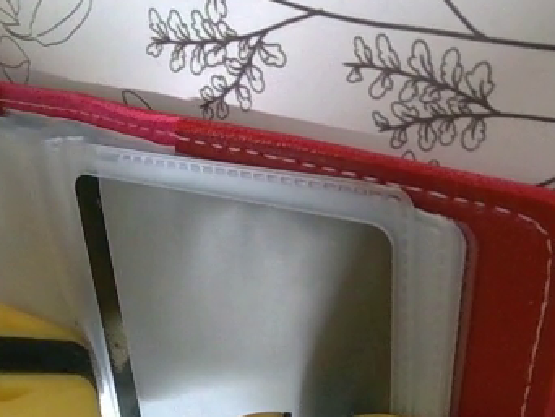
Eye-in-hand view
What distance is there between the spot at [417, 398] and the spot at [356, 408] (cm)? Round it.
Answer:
1 cm.
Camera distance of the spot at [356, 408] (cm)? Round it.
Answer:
9 cm.
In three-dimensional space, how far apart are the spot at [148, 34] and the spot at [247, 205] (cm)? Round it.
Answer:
3 cm.
